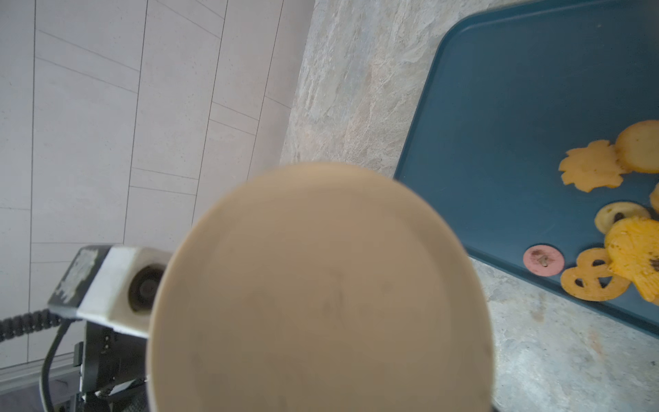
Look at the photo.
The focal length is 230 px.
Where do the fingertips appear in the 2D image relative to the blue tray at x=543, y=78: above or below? In the 2D image, the fingertips are below the blue tray at x=543, y=78.
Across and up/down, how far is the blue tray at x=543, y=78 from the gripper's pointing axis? It's 24.3 centimetres right and 10.3 centimetres up.
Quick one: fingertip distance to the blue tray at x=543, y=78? The blue tray at x=543, y=78 is 35.0 centimetres away.
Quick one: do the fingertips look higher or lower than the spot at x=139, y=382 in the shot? The fingertips are higher in the shot.
